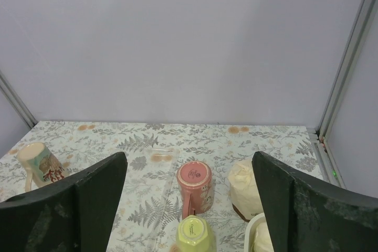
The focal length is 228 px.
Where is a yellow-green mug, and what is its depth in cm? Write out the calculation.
Position in the image: (192, 233)
Edges: (177, 233), (213, 233)
Apparent size = 213 - 177 = 36 px
Actual size: about 7.3 cm
Depth = focal length * actual size / apparent size = 228 * 7.3 / 36 = 46.2 cm
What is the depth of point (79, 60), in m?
0.777
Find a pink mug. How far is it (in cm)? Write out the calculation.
Position in the image: (195, 186)
Edges: (180, 190), (213, 186)
Apparent size = sqrt((213 - 180)^2 + (190 - 186)^2) = 33 px
Actual size: about 7.8 cm
Depth = focal length * actual size / apparent size = 228 * 7.8 / 33 = 53.9 cm
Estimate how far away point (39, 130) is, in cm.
95.0
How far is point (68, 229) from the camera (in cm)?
8.0
